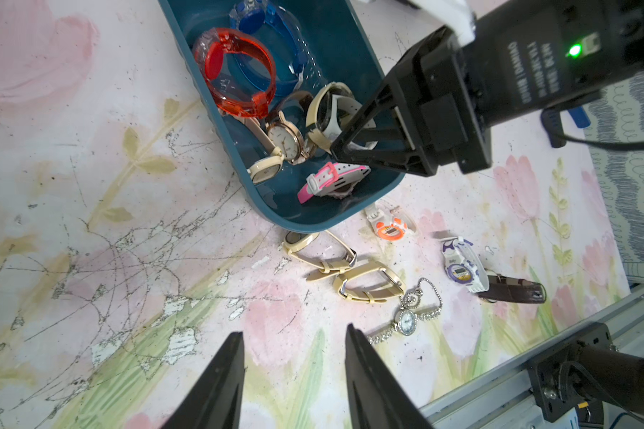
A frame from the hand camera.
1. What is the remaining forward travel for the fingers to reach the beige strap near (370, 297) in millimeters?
119
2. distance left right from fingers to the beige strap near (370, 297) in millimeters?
77 right
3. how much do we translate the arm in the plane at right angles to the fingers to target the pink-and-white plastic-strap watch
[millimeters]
42 right; 13 up
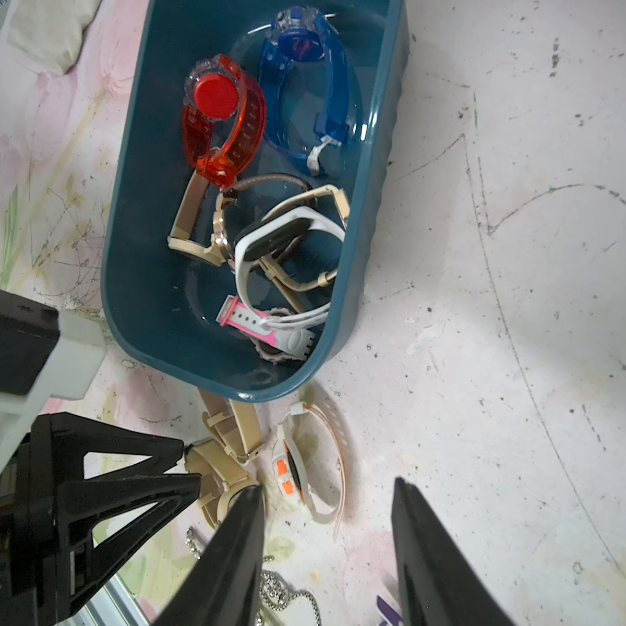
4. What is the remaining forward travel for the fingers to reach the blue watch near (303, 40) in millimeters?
195
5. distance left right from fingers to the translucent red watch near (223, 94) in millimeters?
70 left
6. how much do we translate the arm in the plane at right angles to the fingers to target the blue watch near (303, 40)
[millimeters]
15 left; 127 up
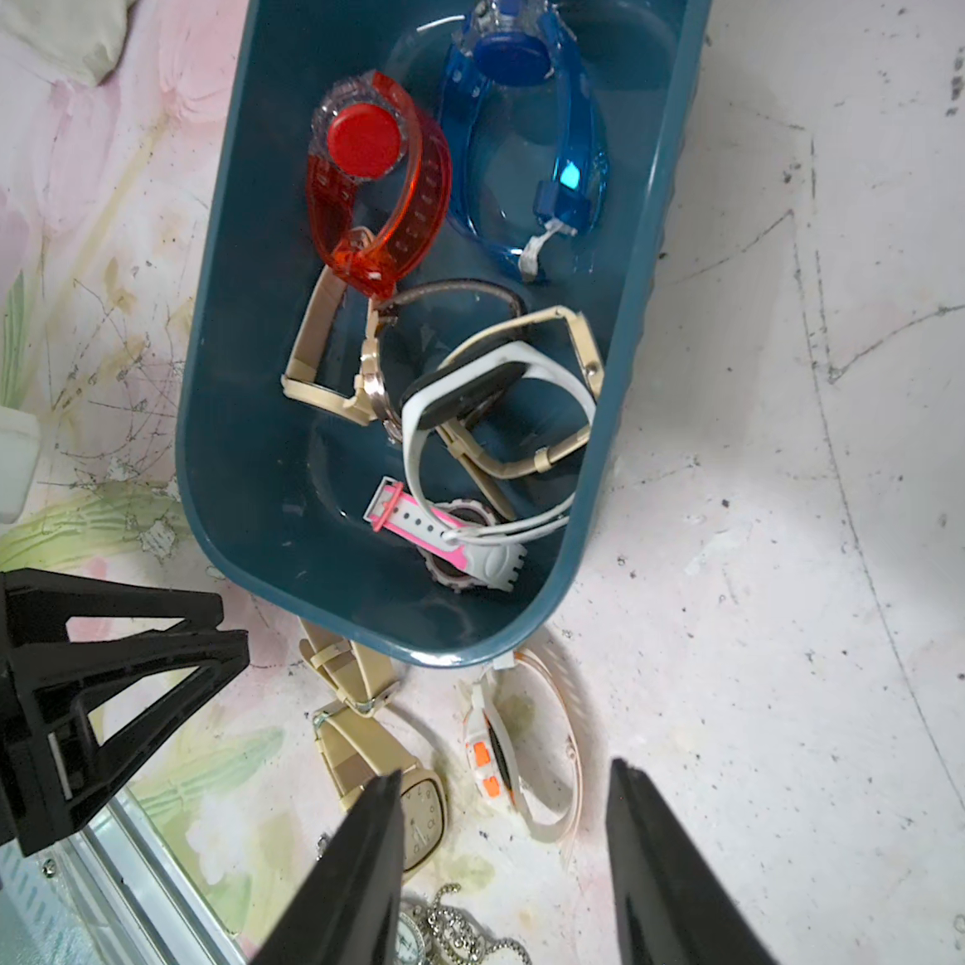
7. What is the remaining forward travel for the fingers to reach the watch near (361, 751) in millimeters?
99
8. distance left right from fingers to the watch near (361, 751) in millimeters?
59 left
